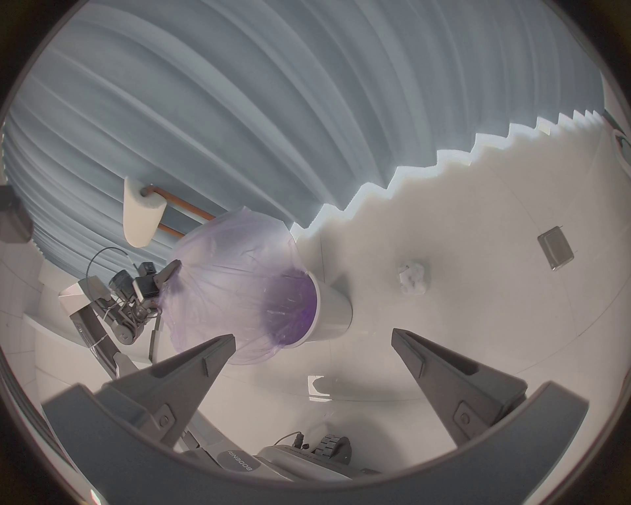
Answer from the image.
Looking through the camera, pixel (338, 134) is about 499 millimeters away.
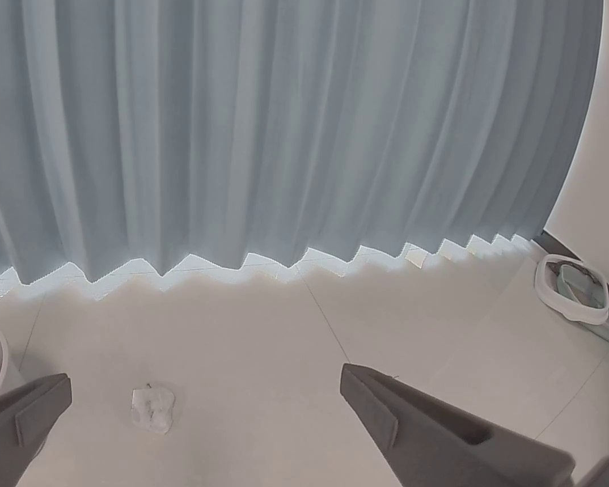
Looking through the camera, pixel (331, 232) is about 936 millimeters away.
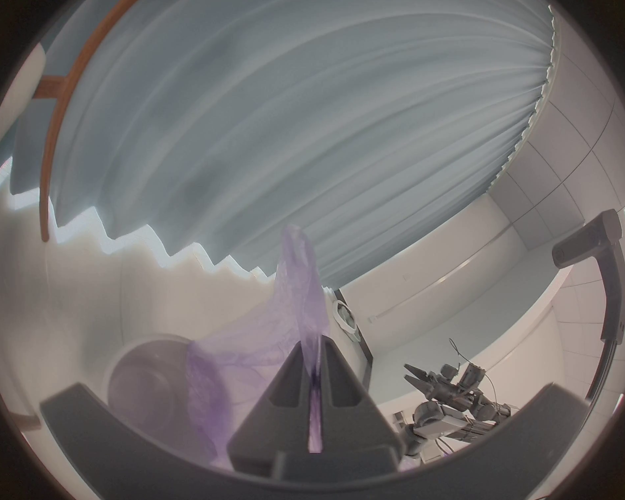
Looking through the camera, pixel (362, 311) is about 1961 millimeters away.
